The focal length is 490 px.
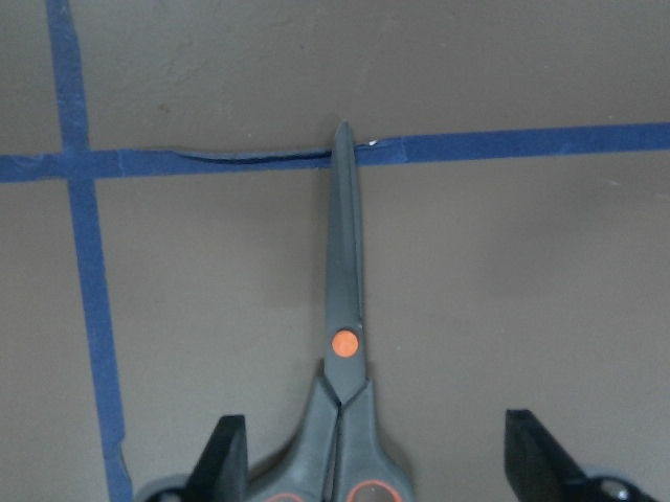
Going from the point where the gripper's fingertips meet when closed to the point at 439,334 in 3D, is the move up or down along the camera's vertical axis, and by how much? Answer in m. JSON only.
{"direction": "up", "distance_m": 0.026}

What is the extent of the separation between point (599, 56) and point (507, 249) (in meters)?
0.077

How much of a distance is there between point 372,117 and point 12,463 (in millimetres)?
197

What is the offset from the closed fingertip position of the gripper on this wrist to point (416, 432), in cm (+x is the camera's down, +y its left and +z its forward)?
(1.5, -2.0, 3.7)

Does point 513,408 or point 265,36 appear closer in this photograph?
point 265,36

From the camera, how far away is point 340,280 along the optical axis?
182 millimetres

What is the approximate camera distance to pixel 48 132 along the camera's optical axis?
0.174 metres

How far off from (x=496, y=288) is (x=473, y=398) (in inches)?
1.82

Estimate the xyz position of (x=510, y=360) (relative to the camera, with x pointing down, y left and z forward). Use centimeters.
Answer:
(4.3, -6.9, 19.4)

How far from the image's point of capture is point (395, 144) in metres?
0.179

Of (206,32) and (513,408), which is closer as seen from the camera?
(206,32)

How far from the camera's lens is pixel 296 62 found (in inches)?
6.81

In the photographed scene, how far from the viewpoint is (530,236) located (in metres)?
0.186

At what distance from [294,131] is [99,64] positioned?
2.84 inches

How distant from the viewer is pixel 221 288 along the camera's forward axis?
7.30 inches

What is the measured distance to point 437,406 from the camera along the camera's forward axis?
19.6 cm

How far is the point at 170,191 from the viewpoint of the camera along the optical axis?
0.179 metres

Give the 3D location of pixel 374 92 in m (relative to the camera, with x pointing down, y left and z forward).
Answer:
(-0.058, -0.014, 0.175)

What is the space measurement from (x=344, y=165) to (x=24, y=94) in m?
0.117

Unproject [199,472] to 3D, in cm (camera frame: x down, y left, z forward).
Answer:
(5.2, 3.3, 11.6)

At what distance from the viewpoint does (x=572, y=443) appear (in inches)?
7.89

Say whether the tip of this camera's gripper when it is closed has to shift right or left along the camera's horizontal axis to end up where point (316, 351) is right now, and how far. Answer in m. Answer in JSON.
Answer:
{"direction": "left", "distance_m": 0.020}

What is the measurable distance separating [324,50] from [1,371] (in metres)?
0.173

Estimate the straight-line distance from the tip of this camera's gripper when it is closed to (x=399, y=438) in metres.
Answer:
0.043
